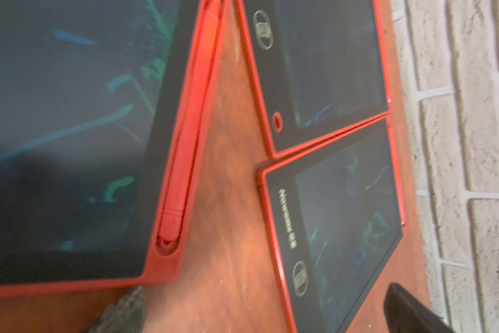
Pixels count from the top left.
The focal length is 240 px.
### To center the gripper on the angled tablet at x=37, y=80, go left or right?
Left for the angled tablet at x=37, y=80.

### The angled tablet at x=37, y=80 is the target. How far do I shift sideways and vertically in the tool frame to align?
Move 2.8 in to the left and 2.9 in up.

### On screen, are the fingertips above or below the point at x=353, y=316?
The fingertips appear above the point at x=353, y=316 in the shot.

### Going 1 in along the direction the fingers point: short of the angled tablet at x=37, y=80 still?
no

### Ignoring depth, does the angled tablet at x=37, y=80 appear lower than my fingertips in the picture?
No.

